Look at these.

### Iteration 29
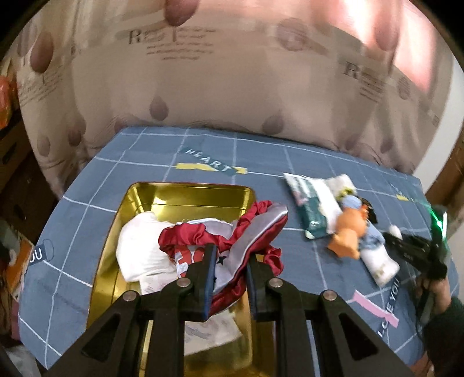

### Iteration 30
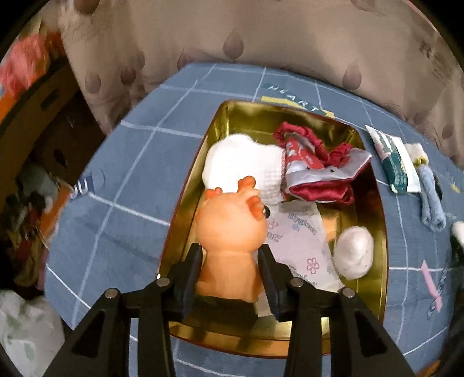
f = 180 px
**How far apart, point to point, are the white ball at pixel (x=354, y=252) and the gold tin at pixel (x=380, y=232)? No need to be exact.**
about 3 centimeters

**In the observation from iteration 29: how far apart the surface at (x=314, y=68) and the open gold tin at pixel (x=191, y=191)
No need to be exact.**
about 39 centimeters

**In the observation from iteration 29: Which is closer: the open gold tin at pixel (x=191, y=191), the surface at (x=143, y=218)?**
the surface at (x=143, y=218)

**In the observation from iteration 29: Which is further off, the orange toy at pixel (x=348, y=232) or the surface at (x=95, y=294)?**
the orange toy at pixel (x=348, y=232)

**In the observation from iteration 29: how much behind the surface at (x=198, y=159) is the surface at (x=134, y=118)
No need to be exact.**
about 6 centimeters

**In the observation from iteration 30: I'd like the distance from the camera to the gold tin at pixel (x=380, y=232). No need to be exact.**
about 12 centimeters

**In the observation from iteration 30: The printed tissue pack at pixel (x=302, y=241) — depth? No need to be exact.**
about 14 centimeters

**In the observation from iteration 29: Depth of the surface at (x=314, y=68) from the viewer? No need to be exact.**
about 29 centimeters

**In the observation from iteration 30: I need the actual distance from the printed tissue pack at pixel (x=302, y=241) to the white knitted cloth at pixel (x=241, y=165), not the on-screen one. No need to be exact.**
about 9 centimeters

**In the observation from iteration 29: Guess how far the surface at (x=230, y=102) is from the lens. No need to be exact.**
about 37 centimeters

